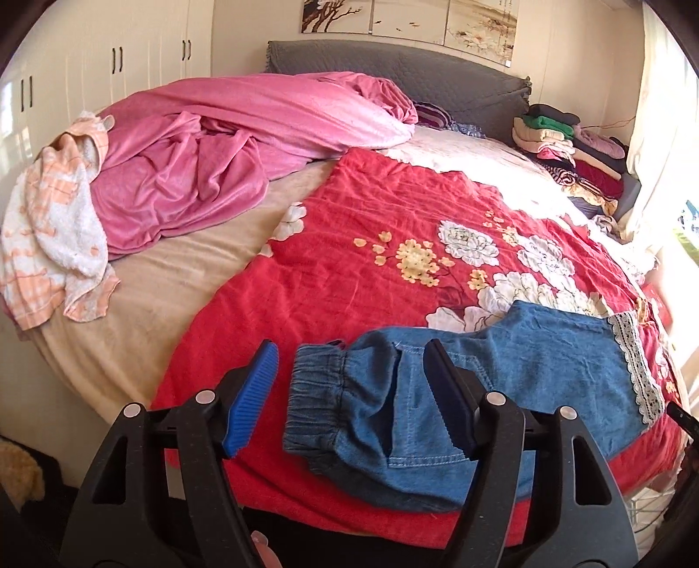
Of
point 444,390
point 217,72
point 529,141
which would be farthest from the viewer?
point 217,72

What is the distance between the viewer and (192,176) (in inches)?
16.59

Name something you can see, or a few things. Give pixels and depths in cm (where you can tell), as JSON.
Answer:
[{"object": "pants", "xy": [503, 385]}, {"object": "red floral blanket", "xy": [350, 245], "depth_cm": 37.1}, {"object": "elastic waistband", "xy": [317, 393], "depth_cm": 17.1}]

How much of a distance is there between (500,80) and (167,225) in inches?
91.58

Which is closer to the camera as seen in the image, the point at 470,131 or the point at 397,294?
the point at 397,294

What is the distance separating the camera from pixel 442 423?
181mm

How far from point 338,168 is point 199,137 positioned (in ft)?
1.077

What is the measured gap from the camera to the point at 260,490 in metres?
0.155

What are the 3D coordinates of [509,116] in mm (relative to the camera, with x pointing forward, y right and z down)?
(1550, 1267, -1275)

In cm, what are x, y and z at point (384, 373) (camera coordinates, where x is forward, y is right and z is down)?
(18.7, 2.6, 7.0)

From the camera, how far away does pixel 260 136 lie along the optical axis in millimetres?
526

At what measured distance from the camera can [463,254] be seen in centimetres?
38.7

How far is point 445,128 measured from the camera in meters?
1.530

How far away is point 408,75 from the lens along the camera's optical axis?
1577mm

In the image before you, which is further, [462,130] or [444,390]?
[462,130]

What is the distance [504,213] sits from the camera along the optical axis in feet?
1.745

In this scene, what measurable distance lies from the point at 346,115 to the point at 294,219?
1.511ft

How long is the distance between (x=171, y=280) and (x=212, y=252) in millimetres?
80
